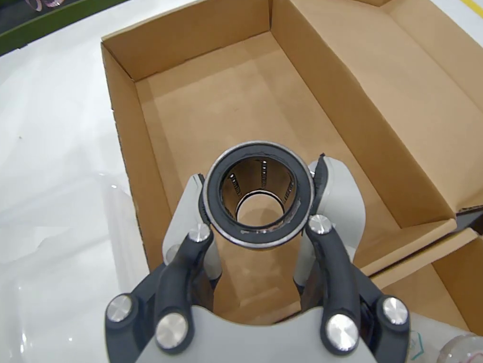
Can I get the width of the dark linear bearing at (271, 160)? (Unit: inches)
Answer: About 2.0 inches.
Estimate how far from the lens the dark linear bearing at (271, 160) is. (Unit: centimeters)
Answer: Somewhere near 11.5 centimeters.
